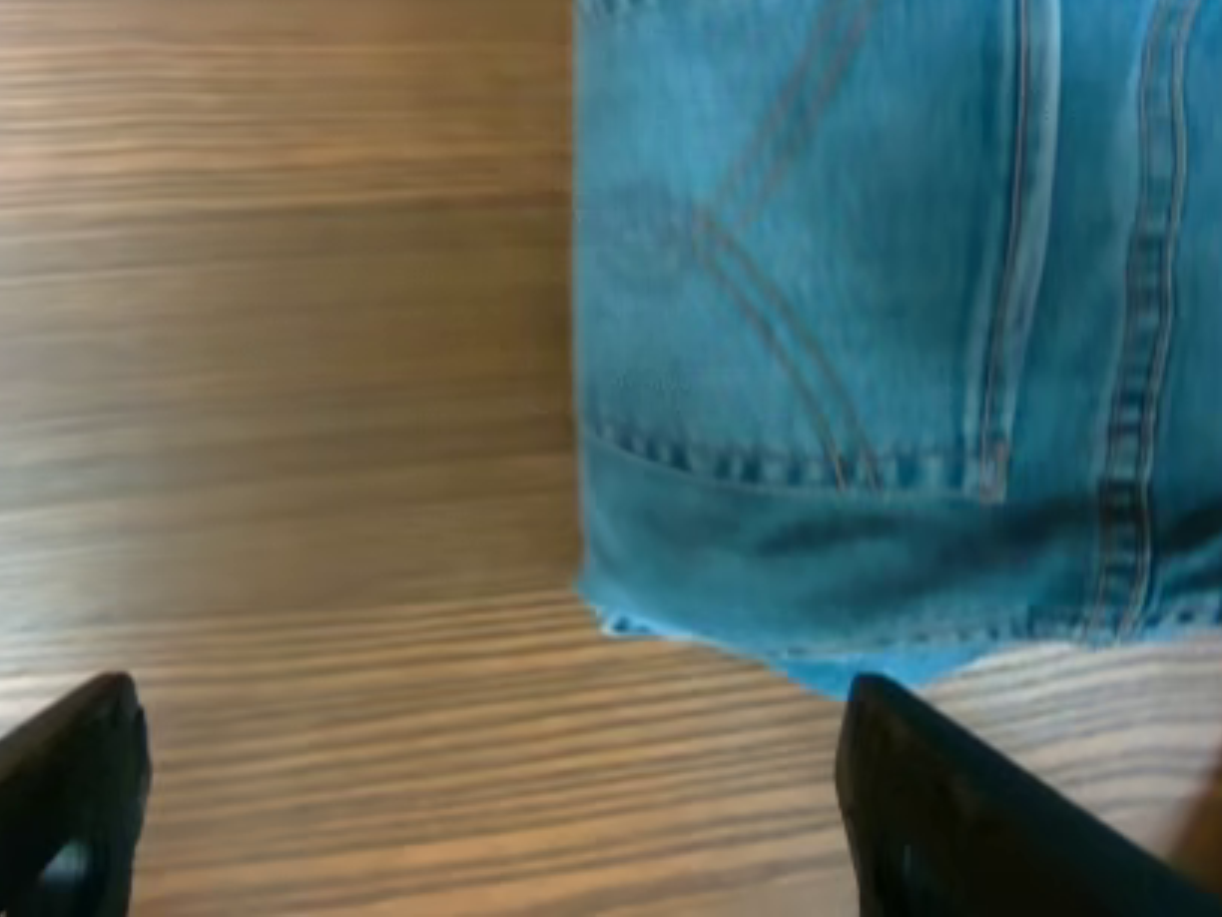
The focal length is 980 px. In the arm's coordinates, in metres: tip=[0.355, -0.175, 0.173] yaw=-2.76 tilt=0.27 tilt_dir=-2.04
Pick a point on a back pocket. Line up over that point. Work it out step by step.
Back pocket: pixel (822, 52)
Spot straight below the gripper: (363, 315)
Offset right in the picture ≈ 0.109 m
Offset up in the picture ≈ 0.071 m
Picture right, in the arm's axes = (cos(yaw), sin(yaw)) = (cos(-2.76), sin(-2.76)) = (-0.928, -0.372)
Picture up, in the arm's axes = (-sin(yaw), cos(yaw)) = (0.372, -0.928)
Move = offset right × picture right + offset up × picture up = 0.109 × (-0.928, -0.372) + 0.071 × (0.372, -0.928) = (-0.075, -0.106) m
Target = tip + move = (0.355, -0.175) + (-0.075, -0.106) = (0.280, -0.281) m
Distance to move = √((-0.075)² + (-0.106)²) = 0.130 m
Already lined up (within 0.02 m)? 0.130 ≥ 0.02, so no
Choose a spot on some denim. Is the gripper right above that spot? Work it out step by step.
Denim: pixel (1016, 88)
Spot straight below the gripper: (363, 315)
Offset right in the picture ≈ 0.157 m
Offset up in the picture ≈ 0.063 m
Picture right, in the arm's axes = (cos(yaw), sin(yaw)) = (cos(-2.76), sin(-2.76)) = (-0.928, -0.372)
Picture up, in the arm's axes = (-sin(yaw), cos(yaw)) = (0.372, -0.928)
Move = offset right × picture right + offset up × picture up = 0.157 × (-0.928, -0.372) + 0.063 × (0.372, -0.928) = (-0.122, -0.117) m
Target = tip + move = (0.355, -0.175) + (-0.122, -0.117) = (0.233, -0.292) m
Distance to move = √((-0.122)² + (-0.117)²) = 0.169 m
Lined up (within 0.02 m)? 0.169 ≥ 0.02, so no
